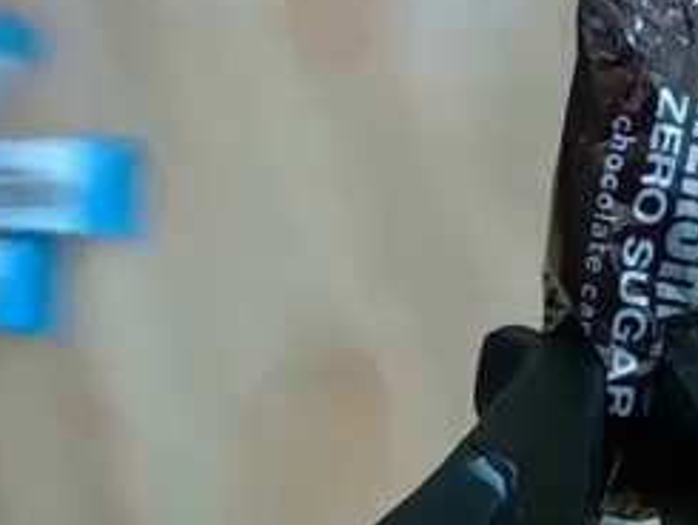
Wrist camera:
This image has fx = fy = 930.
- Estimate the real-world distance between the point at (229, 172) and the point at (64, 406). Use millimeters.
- 90 millimeters.
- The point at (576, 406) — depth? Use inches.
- 3.2 inches.
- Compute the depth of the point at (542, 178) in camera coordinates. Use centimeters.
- 24.9 centimeters.
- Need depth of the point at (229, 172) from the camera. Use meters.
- 0.304 meters.
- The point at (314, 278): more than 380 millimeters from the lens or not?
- No.
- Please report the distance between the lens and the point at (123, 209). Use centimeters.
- 32.1 centimeters.
